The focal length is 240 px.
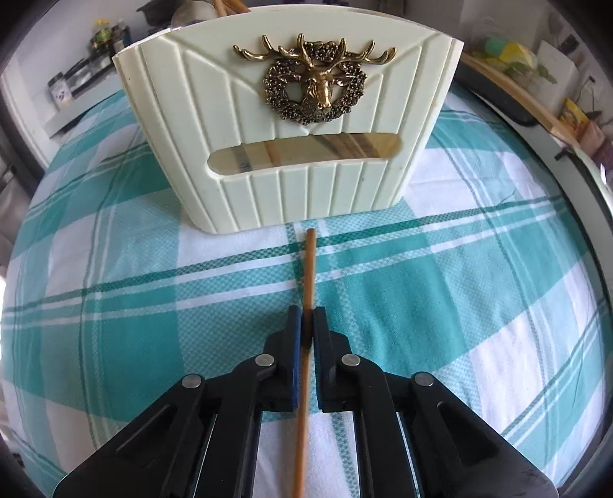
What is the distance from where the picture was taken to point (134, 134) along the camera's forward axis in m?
0.217

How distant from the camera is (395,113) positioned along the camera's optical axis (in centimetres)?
8.8

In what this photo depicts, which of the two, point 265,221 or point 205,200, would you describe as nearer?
point 205,200

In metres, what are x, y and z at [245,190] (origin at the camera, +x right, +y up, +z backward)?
(-0.031, 0.033, -0.117)

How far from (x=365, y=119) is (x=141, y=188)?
0.623 feet

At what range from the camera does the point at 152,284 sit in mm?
130

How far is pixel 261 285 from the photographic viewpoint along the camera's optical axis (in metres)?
0.132

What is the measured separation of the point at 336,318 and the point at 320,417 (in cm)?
5.5

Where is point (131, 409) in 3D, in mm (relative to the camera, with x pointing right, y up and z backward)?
(-106, -95, -91)

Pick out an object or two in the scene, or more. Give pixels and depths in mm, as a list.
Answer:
- cream ribbed utensil holder [290,130]: 89 mm
- teal checked tablecloth [115,314]: 119 mm
- wooden chopstick [310,276]: 131 mm

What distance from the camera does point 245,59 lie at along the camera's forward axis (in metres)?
0.057

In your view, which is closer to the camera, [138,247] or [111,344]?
[111,344]

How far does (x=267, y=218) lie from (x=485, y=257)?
162 mm

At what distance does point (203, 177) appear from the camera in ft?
0.336

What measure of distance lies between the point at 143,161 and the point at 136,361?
18.9 cm

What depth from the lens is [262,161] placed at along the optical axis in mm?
103

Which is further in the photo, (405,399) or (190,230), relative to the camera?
(190,230)

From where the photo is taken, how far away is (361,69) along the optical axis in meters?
0.067
